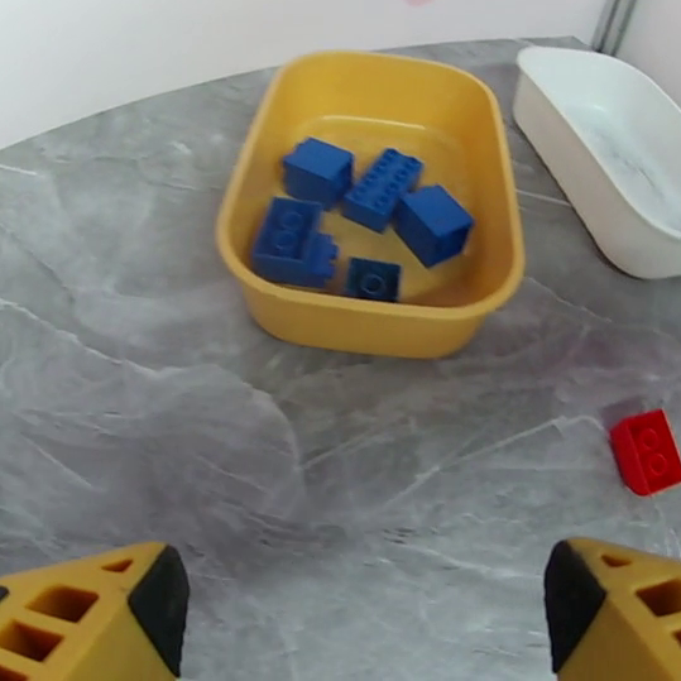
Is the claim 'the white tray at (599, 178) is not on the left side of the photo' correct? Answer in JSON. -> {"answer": "yes"}
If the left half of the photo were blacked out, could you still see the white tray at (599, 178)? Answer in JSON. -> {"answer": "yes"}
